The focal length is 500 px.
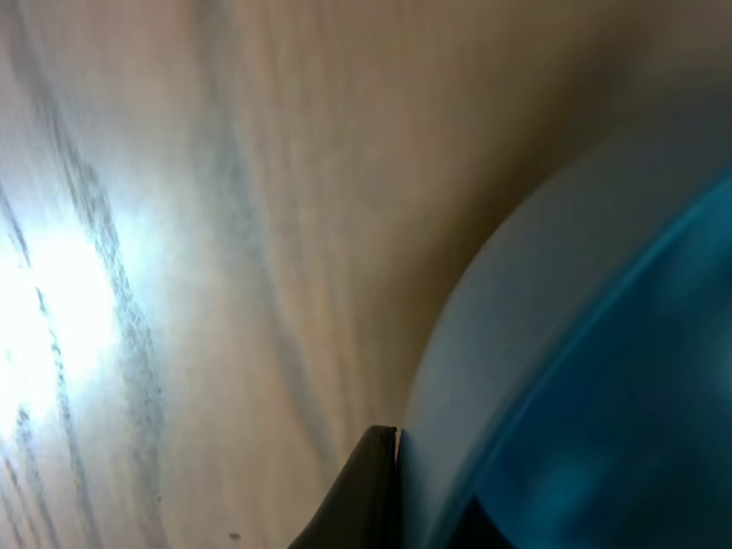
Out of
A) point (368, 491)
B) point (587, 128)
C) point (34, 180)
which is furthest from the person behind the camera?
point (587, 128)

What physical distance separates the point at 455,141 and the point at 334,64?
1.75 inches

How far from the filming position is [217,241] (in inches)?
6.10

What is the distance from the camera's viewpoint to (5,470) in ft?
0.521

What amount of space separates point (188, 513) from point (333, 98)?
5.72 inches

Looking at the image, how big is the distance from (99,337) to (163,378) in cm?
2.3

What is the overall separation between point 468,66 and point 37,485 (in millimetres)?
191

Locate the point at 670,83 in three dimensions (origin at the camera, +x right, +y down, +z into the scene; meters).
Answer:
(0.106, -0.067, 0.166)

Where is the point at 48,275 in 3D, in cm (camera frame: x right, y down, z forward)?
(-9.4, 0.0, 15.0)

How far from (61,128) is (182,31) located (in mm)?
44

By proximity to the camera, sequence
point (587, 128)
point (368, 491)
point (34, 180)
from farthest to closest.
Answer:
point (587, 128) > point (34, 180) > point (368, 491)

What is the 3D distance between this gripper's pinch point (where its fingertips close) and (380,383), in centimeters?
7.7

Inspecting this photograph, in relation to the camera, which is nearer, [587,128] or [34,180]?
[34,180]

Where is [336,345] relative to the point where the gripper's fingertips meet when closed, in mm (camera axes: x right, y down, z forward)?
(-14, -10, 72)

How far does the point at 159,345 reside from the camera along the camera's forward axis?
15.8cm

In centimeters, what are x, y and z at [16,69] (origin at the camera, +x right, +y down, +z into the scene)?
(-9.6, -5.6, 13.9)

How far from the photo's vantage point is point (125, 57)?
0.467 feet

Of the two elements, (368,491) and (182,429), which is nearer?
(368,491)

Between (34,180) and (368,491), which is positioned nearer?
(368,491)

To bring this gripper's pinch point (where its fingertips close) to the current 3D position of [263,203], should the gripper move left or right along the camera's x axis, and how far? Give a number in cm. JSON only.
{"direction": "left", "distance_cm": 3.5}

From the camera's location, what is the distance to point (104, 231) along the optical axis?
0.150 metres

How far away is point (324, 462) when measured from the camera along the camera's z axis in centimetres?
17.4

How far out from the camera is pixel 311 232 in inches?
6.25

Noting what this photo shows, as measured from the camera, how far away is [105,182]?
0.147 metres

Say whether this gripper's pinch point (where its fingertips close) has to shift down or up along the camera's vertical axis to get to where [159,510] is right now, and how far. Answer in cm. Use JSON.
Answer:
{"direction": "down", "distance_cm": 4.5}

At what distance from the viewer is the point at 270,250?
0.158m
